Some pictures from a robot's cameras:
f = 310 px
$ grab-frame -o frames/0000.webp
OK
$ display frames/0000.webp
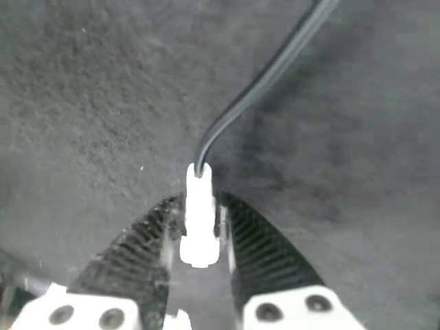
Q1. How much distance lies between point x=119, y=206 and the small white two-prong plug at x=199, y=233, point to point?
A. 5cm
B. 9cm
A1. A

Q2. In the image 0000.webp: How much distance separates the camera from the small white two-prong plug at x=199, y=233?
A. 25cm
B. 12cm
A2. B

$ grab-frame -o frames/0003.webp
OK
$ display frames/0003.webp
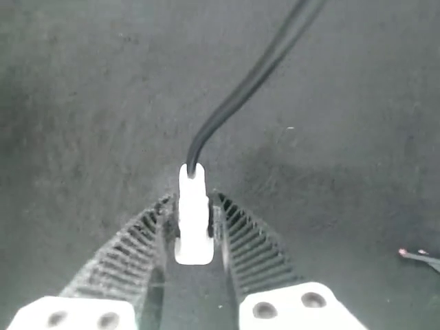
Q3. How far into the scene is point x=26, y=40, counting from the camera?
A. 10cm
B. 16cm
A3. B

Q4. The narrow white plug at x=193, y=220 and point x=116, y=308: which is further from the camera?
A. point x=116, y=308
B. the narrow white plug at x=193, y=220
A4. B

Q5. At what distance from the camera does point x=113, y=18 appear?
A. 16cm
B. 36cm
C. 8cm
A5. A

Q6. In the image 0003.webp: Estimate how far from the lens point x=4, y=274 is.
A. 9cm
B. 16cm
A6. B

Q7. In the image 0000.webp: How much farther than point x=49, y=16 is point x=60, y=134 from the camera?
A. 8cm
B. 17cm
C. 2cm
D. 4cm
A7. D

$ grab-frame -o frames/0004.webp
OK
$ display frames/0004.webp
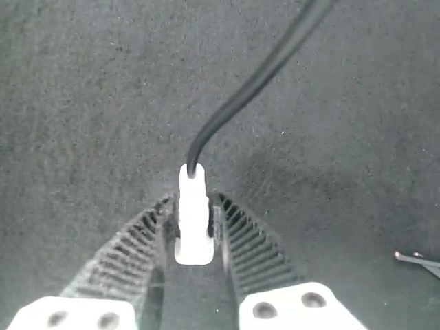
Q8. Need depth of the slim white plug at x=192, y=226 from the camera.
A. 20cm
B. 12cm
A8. B

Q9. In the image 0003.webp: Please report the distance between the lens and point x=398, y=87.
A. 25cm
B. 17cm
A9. B

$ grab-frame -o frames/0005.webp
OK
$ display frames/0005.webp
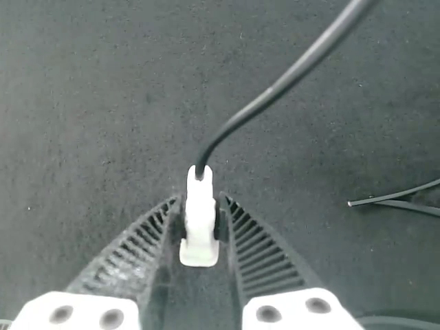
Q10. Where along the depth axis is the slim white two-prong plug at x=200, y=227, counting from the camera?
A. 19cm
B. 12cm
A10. B

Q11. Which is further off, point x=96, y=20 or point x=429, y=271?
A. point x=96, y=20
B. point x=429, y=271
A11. A

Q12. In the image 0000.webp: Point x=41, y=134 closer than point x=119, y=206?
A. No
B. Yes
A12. B

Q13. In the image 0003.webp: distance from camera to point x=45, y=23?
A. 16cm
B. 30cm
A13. A

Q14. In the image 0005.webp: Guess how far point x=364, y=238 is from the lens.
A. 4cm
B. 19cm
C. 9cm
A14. B

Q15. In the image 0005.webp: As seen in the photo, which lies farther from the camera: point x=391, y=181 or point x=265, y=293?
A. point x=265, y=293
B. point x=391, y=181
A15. B

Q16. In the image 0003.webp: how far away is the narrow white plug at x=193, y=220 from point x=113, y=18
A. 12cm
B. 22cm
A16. A

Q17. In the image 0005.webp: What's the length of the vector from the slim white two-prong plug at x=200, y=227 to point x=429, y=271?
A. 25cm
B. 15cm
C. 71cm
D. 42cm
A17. B

